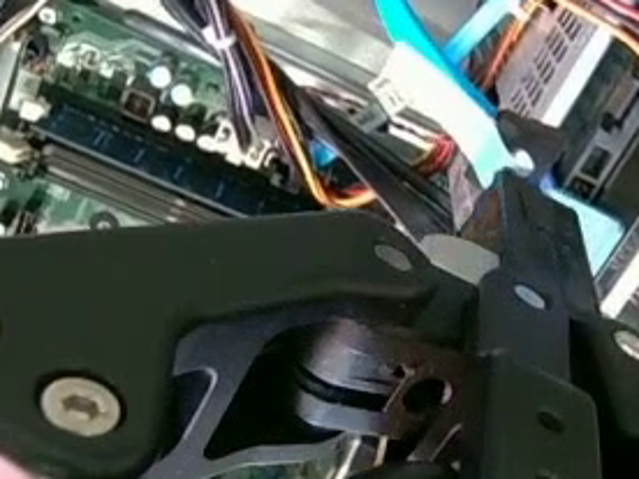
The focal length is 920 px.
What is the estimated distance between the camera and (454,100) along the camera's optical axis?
168 millimetres

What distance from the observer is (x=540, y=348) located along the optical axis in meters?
0.114

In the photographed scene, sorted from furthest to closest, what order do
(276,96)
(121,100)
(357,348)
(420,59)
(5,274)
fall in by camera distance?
(121,100) → (276,96) → (420,59) → (357,348) → (5,274)

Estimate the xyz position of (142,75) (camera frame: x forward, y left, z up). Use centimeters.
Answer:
(36.0, 6.5, 6.1)

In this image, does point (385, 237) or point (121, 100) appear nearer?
point (385, 237)

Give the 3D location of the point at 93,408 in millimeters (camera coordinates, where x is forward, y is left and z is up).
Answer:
(75, 18, -13)

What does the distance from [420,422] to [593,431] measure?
0.025 m

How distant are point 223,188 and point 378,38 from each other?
0.084m

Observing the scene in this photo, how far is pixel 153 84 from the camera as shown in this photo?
0.355m

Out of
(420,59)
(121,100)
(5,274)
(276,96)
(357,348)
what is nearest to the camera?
(5,274)

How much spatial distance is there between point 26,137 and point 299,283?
0.284 meters

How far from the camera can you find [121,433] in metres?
0.074

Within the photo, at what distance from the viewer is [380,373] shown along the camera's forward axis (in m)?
0.114

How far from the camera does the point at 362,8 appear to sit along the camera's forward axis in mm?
359

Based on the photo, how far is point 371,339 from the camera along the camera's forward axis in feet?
0.368

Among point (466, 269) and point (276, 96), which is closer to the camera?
point (466, 269)

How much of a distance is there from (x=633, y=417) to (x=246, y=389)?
0.047 metres

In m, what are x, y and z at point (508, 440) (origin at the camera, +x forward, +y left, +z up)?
(0.085, -0.018, -0.019)

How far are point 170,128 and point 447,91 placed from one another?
212mm

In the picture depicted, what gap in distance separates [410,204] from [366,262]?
7.66 inches

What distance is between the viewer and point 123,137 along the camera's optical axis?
0.358m

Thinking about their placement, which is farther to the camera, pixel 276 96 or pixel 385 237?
pixel 276 96

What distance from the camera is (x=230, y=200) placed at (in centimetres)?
35.7
